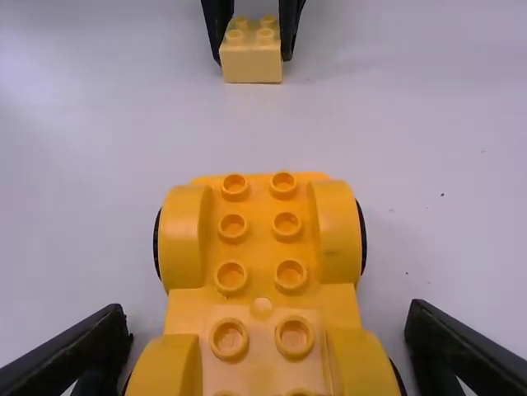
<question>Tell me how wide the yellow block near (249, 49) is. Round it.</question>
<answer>3 cm</answer>
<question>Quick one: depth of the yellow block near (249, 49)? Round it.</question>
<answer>17 cm</answer>
